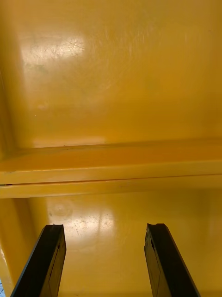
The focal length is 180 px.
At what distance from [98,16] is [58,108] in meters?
0.12

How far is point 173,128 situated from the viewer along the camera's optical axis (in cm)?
23.3

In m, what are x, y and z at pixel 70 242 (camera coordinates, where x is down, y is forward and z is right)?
(0.156, 0.287, -0.057)

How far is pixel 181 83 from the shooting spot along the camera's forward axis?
21.8 centimetres

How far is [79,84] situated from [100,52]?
4.4cm

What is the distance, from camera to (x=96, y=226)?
27.7cm

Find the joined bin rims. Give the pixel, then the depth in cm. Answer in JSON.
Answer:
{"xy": [111, 172], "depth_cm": 18.4}

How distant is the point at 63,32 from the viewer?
209 mm

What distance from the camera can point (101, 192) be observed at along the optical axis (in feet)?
0.63

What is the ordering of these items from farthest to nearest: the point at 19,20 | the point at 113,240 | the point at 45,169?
the point at 113,240 → the point at 19,20 → the point at 45,169

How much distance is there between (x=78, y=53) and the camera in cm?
21.4

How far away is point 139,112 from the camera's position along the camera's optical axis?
229 mm

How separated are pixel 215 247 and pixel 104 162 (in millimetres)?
236

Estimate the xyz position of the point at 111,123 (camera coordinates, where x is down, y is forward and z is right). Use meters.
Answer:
(-0.027, 0.234, 0.007)

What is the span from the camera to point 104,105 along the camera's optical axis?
22.9 cm

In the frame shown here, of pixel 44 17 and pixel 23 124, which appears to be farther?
pixel 23 124

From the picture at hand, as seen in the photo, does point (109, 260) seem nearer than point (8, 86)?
No

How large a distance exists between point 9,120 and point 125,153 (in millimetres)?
157
